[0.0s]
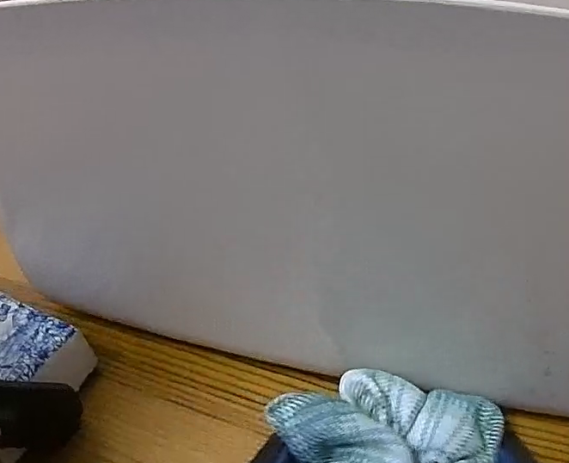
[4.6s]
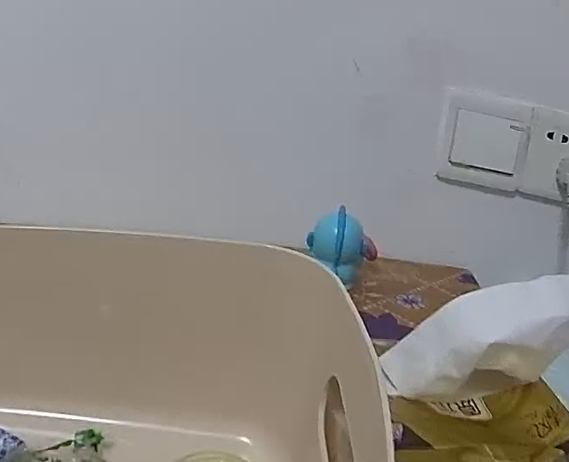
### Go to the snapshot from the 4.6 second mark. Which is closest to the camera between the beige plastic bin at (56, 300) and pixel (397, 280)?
The beige plastic bin at (56, 300).

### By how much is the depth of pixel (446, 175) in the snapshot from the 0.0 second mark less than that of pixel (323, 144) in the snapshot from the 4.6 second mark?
0.480 m.

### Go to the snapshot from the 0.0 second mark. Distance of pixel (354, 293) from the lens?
0.146 m.

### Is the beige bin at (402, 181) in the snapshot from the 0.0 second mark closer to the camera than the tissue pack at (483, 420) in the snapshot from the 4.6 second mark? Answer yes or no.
Yes.

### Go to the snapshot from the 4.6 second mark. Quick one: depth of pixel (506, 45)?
0.565 m.

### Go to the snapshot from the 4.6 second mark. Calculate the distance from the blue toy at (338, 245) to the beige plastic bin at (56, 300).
0.265 m.

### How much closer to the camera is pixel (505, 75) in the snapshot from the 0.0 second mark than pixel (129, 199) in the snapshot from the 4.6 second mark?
0.510 m.

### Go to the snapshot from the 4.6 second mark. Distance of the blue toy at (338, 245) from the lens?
0.526 m.

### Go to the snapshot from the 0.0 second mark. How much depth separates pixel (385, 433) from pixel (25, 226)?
0.065 m.

